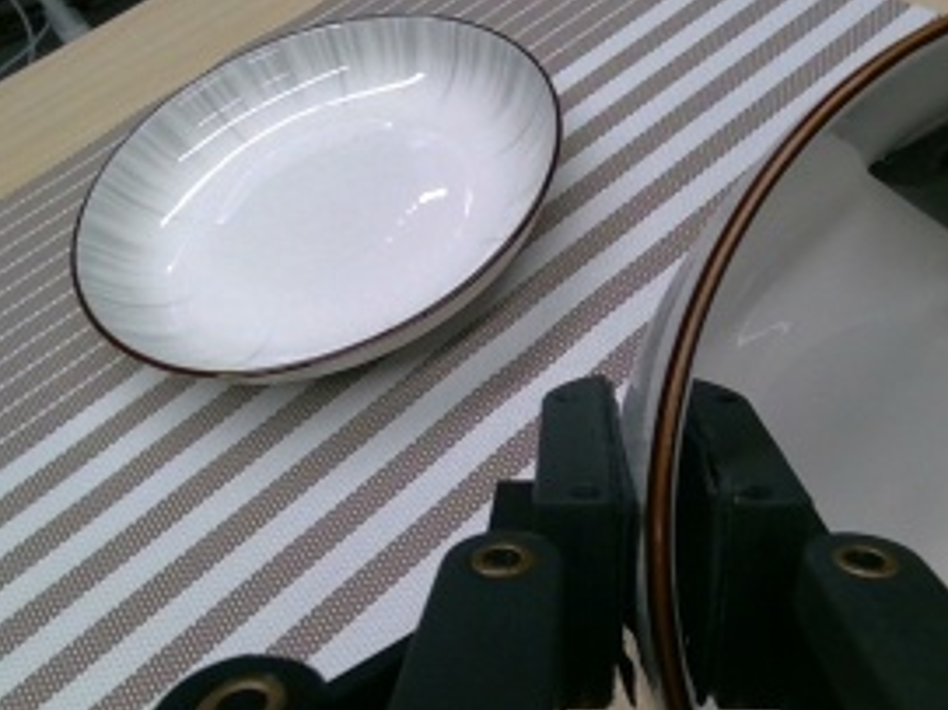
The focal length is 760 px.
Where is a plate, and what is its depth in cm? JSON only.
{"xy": [313, 204], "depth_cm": 29.9}
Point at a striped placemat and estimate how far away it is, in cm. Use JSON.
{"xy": [117, 522], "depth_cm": 24.4}
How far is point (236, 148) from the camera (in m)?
0.317
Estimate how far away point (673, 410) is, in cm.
7.9
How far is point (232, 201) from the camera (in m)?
0.306
